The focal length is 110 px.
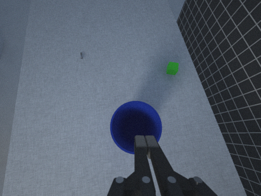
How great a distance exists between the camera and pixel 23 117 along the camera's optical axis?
0.291 meters

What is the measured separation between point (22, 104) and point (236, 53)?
81.8cm

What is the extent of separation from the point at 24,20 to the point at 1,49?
45.5cm

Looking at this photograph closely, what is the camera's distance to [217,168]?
0.825 ft

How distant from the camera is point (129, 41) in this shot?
364mm

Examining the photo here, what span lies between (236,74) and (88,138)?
66.9 centimetres

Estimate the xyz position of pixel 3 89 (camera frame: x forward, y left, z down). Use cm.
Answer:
(106.1, 120.8, -8.3)

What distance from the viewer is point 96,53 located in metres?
0.350

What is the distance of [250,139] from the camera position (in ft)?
1.644

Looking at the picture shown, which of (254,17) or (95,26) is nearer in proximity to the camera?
(95,26)

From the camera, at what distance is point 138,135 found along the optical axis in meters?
0.271

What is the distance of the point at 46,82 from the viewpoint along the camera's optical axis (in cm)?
32.2

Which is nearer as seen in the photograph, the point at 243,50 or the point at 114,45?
the point at 114,45

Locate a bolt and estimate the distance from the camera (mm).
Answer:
(81, 56), 341 mm

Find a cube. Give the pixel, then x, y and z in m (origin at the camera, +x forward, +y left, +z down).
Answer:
(172,68), at (0.303, -0.114, -0.080)

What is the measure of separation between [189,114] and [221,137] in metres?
0.089

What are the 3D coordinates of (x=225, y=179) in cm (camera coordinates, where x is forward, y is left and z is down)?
(24.5, -20.8, 17.8)

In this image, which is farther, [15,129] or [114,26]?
[114,26]

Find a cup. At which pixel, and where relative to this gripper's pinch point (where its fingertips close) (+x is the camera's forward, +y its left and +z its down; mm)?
[134,124], offset (154, 6, 18)

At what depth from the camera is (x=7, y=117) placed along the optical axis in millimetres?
979
